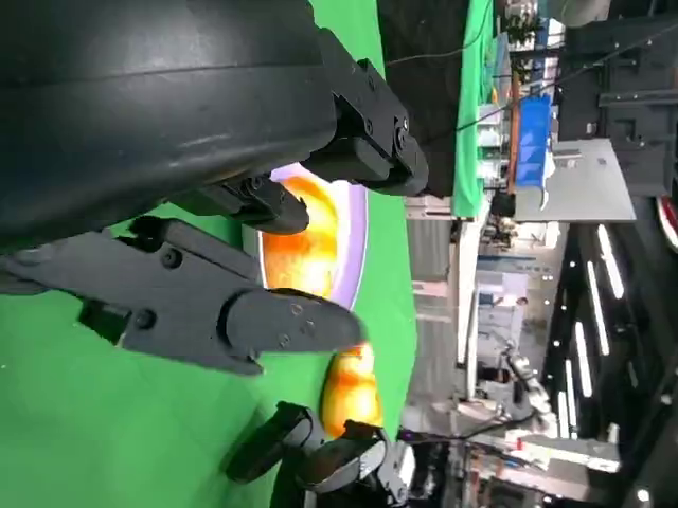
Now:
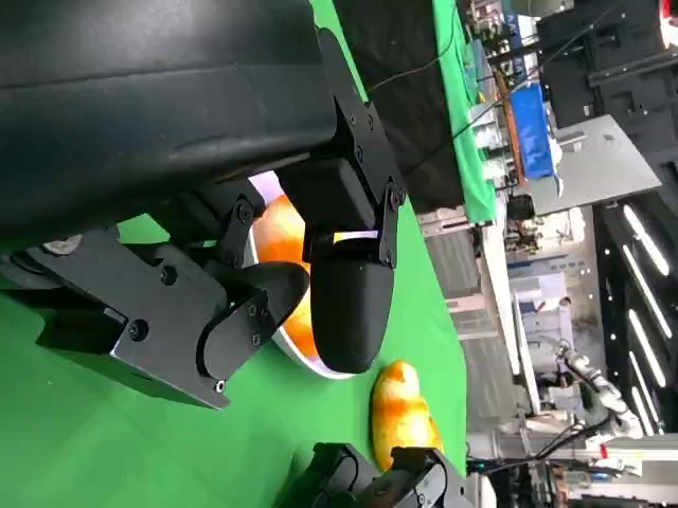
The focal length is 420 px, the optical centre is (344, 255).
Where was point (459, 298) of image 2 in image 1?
[425, 282]
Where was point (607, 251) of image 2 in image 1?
[572, 263]
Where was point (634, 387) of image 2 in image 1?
[561, 392]
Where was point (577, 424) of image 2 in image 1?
[503, 416]
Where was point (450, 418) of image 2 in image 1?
[392, 393]
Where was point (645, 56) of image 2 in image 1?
[658, 88]
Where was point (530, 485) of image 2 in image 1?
[447, 460]
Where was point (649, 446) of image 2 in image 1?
[560, 446]
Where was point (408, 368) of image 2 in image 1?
[366, 347]
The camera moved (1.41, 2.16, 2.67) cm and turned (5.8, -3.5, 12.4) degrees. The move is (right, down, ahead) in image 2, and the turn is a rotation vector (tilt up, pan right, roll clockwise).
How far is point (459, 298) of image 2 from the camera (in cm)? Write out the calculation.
Same point in image 1: (425, 282)
Lens distortion: small
Without the rotation = (425, 282) rotated by (-5.8, 3.5, -12.4) degrees = (461, 304)
Parallax in y = 304 − 298 = 6 px, too small to triangulate
Depth ≈ 142.5 cm
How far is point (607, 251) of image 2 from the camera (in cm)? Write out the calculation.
Same point in image 1: (572, 263)
Lens distortion: small
Without the rotation = (572, 263) rotated by (-5.8, 3.5, -12.4) degrees = (607, 252)
Parallax in y = 252 − 251 = 1 px, too small to triangulate
Depth ≈ 440.0 cm
